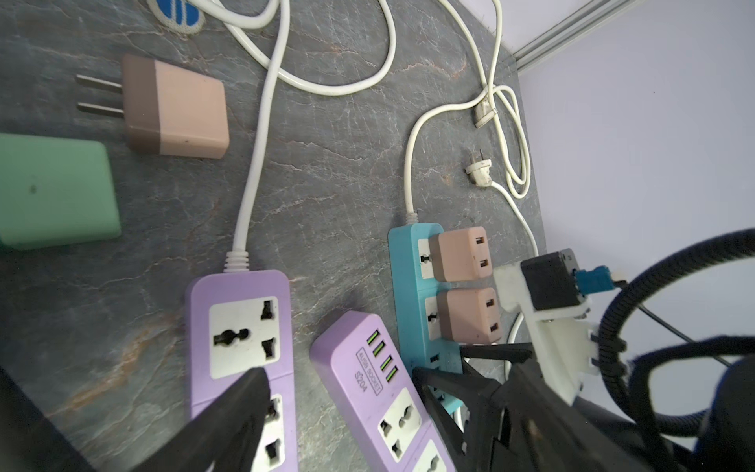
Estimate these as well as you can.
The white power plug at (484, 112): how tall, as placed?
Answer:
As it sits, the white power plug at (484, 112) is 1.0 in tall.
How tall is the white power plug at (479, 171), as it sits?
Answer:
In this pose, the height of the white power plug at (479, 171) is 1.2 in.
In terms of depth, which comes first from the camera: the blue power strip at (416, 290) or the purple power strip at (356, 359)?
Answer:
Between the purple power strip at (356, 359) and the blue power strip at (416, 290), the nearer to the camera turns out to be the purple power strip.
